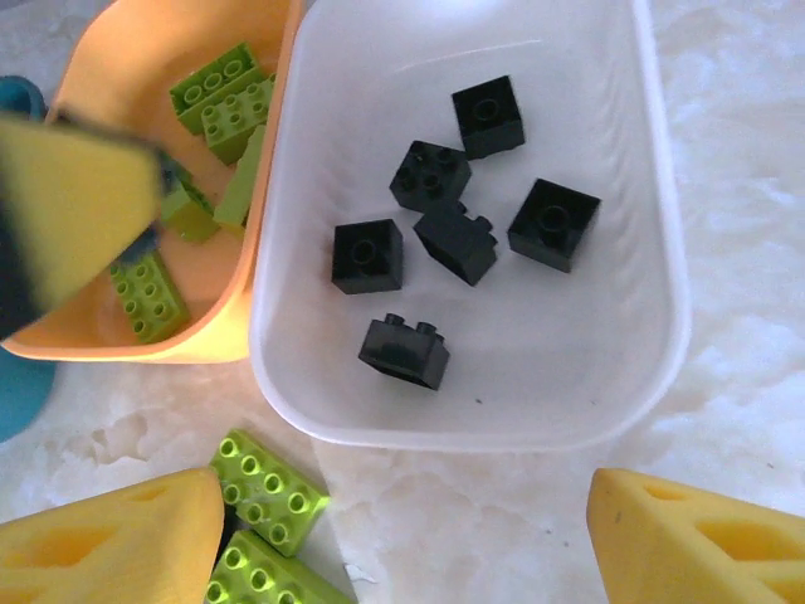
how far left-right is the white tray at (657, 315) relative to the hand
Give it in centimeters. right 8.5
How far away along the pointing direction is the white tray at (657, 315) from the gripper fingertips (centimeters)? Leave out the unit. 7.8
